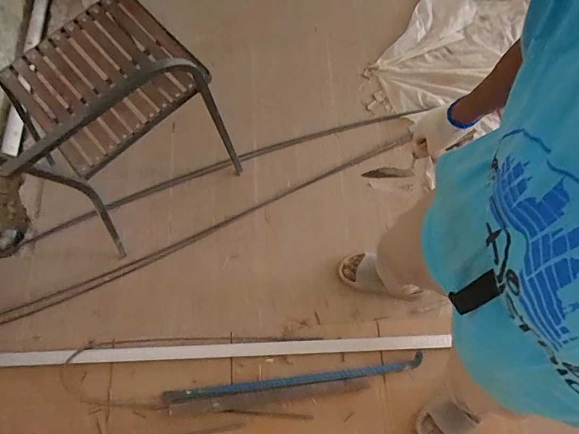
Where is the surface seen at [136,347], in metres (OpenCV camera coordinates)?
(-0.439, 0.375, 1.140)

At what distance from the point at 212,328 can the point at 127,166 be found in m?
0.608

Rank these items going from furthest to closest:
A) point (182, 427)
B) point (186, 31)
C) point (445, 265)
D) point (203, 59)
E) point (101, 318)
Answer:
point (203, 59)
point (186, 31)
point (101, 318)
point (182, 427)
point (445, 265)

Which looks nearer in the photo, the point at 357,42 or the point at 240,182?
the point at 240,182

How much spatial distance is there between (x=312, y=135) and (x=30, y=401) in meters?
1.193

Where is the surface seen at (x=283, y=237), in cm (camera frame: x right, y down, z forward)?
(-2.1, 6.9, 134.2)

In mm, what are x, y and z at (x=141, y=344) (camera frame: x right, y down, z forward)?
(-428, 367, 1147)

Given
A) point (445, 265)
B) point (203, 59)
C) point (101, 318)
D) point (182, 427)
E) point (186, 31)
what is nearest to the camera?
point (445, 265)

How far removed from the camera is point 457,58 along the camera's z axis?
1.454m

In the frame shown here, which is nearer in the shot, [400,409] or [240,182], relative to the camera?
[400,409]

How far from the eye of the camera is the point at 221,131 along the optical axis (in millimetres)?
1155

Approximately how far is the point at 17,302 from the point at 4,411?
0.313 m

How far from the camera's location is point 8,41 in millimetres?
1422

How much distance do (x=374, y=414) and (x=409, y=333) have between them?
24.4cm

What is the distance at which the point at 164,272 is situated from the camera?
4.167 feet

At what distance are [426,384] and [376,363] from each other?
0.147 m

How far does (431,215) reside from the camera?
22.78 inches

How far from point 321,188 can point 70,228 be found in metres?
0.830

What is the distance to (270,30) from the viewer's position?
4.884 feet

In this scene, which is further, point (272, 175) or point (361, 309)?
point (272, 175)

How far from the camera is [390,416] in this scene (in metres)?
1.105

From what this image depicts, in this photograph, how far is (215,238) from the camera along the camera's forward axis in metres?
1.291

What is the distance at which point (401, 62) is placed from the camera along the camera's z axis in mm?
1444
